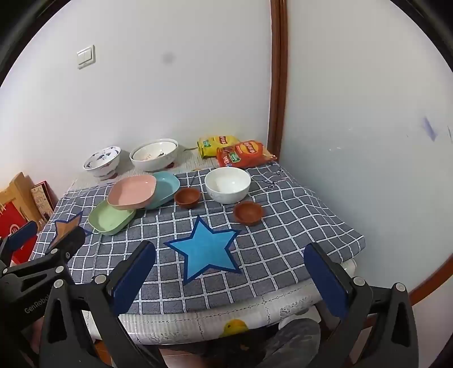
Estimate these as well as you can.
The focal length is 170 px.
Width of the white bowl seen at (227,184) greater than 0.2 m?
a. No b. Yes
a

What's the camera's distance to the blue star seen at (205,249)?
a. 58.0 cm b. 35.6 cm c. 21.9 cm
b

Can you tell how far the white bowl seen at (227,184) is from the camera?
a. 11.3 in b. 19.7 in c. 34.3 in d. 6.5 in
b

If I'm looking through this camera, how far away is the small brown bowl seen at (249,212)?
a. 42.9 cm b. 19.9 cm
a

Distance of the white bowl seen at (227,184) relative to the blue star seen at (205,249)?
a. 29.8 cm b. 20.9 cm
b

